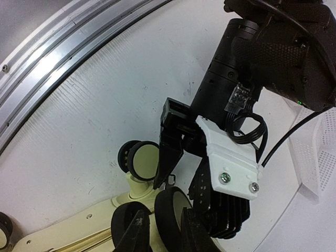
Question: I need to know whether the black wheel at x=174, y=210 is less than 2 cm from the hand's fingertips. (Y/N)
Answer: Y

